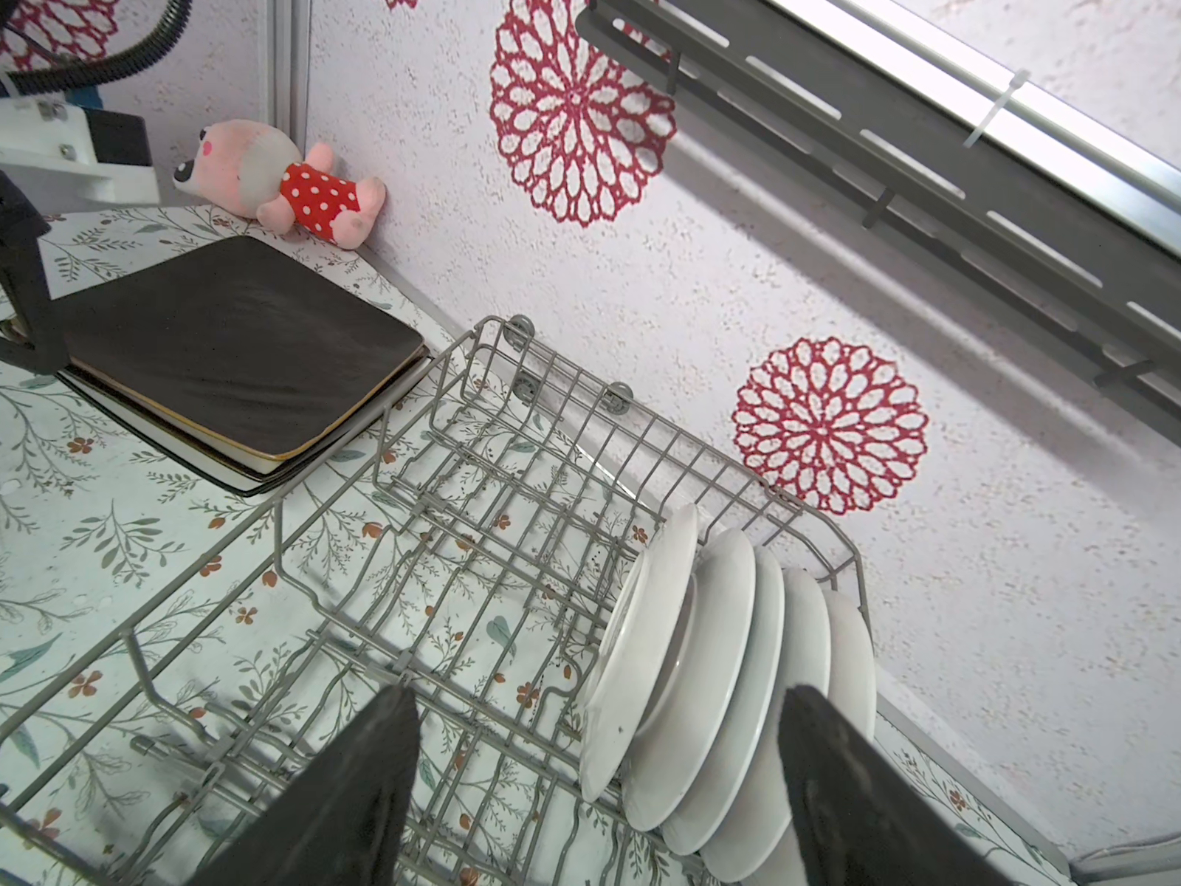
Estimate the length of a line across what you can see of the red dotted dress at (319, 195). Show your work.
Real span: about 6.6 cm
Edges: (307, 229), (328, 174)
Apparent span = sqrt((328 - 307)^2 + (229 - 174)^2) = 59 px
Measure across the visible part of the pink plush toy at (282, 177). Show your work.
Real span: about 9.5 cm
Edges: (262, 224), (296, 148)
Apparent span = sqrt((296 - 262)^2 + (224 - 148)^2) = 83 px
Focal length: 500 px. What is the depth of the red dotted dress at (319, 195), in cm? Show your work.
Depth = focal length * real span / apparent span = 500 * 6.6 / 59 = 55.9 cm
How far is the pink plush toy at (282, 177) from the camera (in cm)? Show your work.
Depth = focal length * real span / apparent span = 500 * 9.5 / 83 = 57.2 cm
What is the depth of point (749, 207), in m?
0.431
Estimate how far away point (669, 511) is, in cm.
55.4
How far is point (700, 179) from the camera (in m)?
0.443
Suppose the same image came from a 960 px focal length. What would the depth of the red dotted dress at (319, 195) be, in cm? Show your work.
Depth = focal length * real span / apparent span = 960 * 6.6 / 59 = 107.4 cm
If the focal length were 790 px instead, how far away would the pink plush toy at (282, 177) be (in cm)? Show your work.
Depth = focal length * real span / apparent span = 790 * 9.5 / 83 = 90.4 cm
